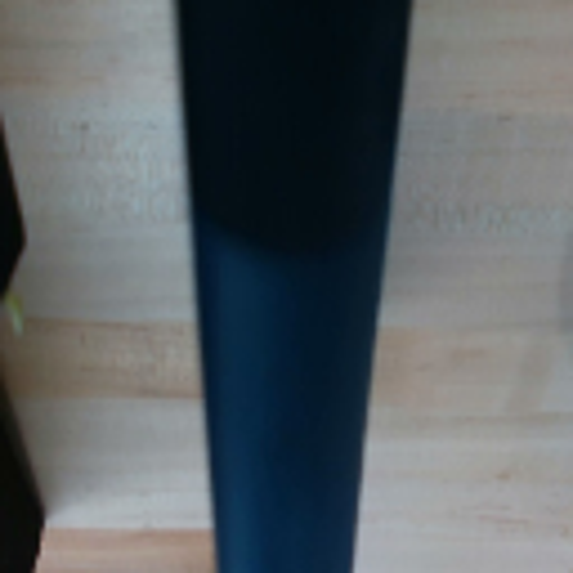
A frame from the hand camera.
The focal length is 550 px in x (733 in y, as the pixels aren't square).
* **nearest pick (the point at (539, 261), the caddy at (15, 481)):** The point at (539, 261)
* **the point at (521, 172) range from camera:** 8.1 in
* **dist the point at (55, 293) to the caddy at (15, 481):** 3.4 in
